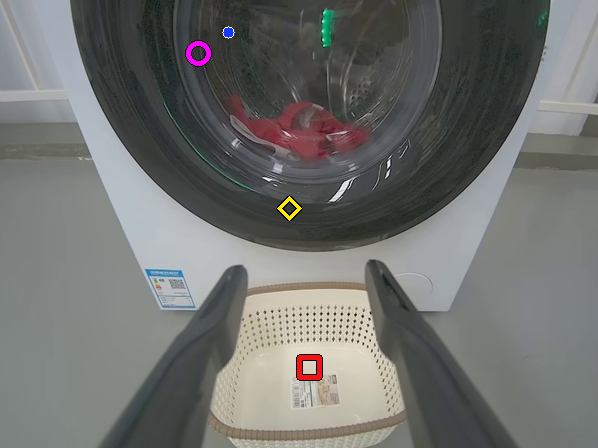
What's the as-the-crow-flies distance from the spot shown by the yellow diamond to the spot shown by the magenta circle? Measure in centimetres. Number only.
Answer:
22.1
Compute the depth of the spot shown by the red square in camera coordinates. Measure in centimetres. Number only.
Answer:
51.3
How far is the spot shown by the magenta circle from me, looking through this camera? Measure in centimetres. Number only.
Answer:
36.8
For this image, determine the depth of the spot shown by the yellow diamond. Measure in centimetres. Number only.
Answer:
40.8
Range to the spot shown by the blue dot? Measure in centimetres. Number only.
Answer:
38.6
